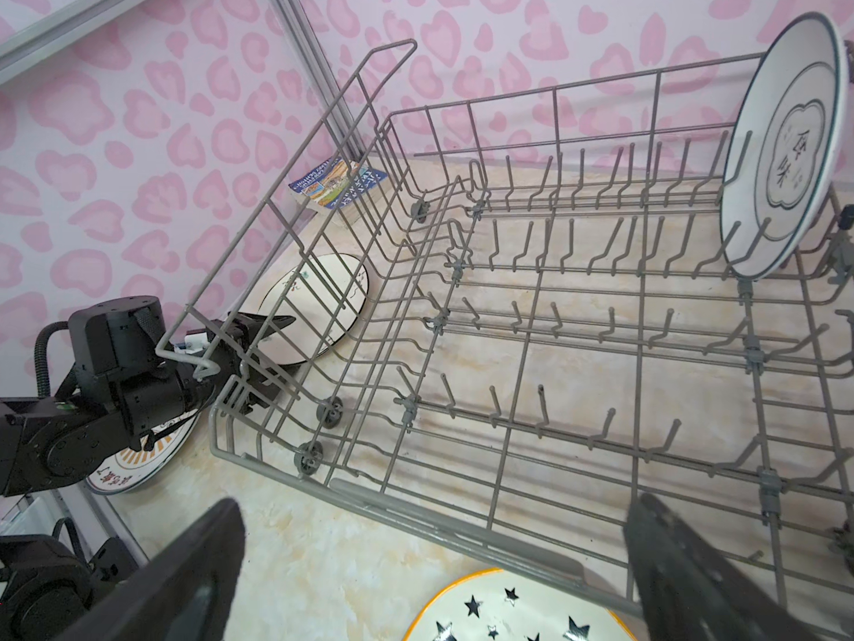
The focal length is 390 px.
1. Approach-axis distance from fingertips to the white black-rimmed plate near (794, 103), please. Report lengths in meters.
About 0.300 meters.
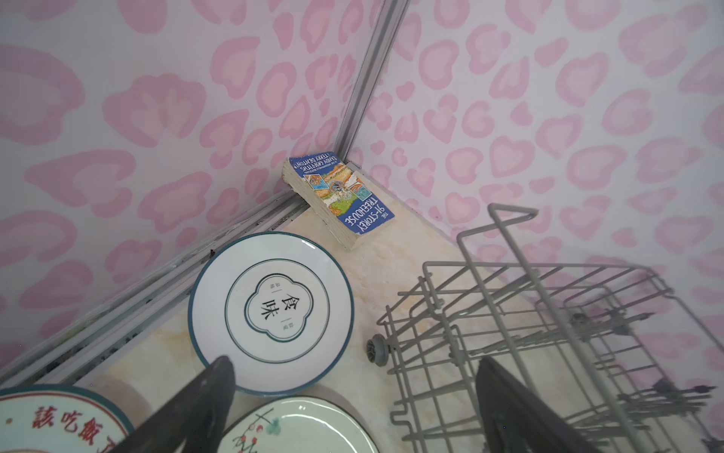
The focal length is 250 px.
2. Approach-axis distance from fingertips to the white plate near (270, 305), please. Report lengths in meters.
About 0.197 meters.
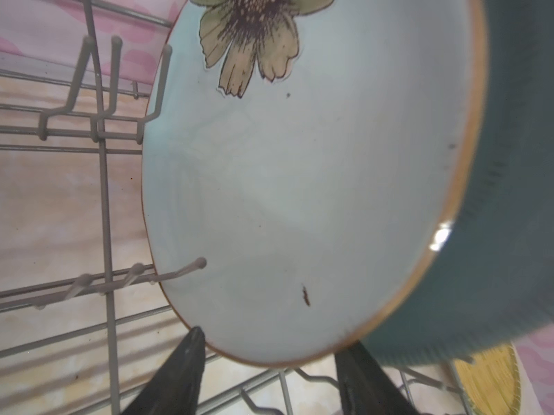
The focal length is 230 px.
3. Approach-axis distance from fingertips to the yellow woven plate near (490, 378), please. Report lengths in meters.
About 0.129 meters.
